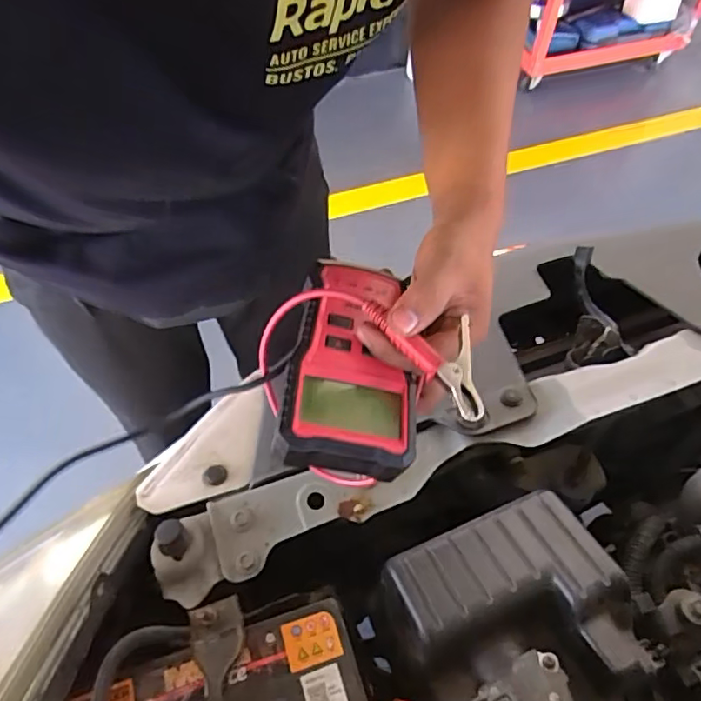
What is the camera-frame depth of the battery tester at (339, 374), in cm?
36.1
